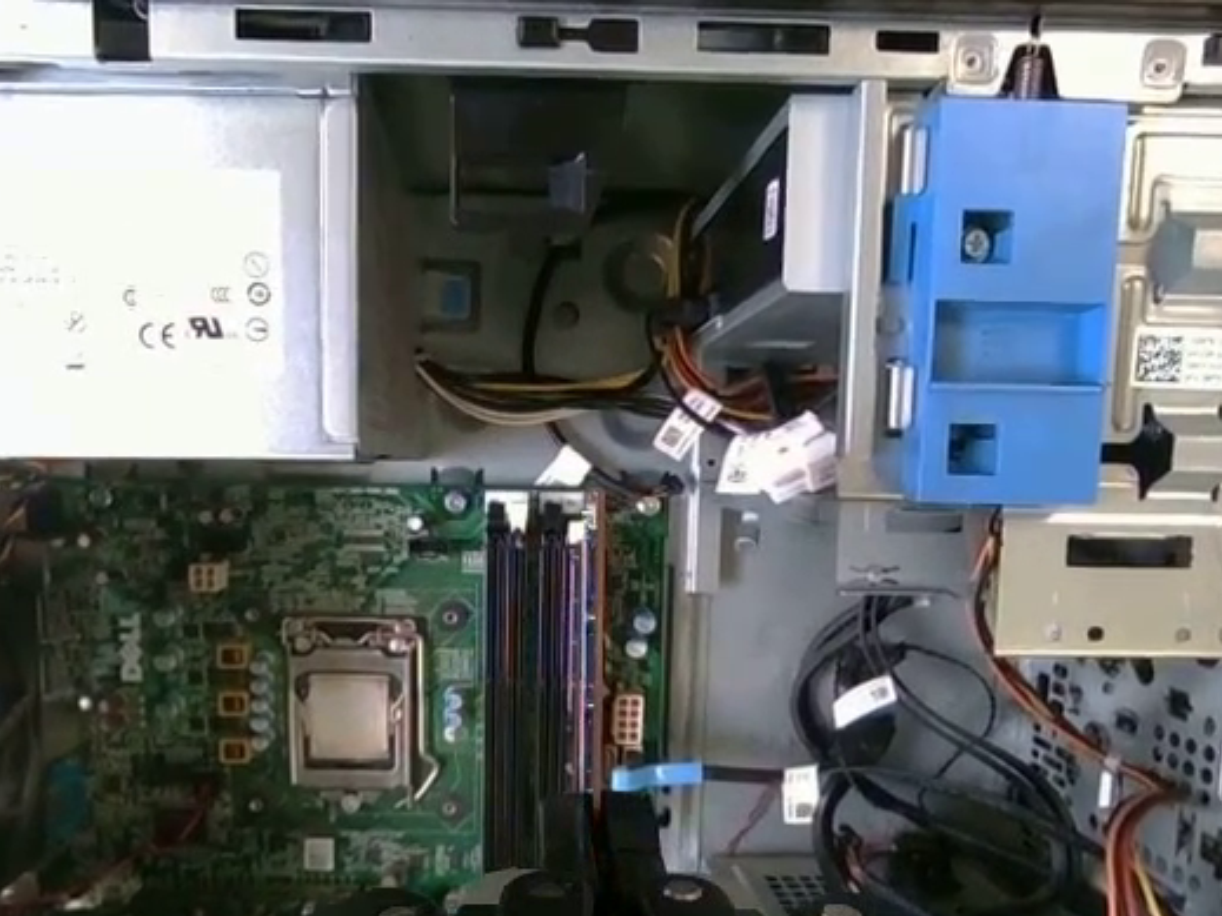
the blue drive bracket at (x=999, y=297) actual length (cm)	8.2
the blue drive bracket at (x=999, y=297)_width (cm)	4.6
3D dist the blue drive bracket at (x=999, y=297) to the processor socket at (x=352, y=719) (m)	0.256
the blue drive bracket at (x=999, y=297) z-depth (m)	0.190
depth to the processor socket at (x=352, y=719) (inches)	13.9
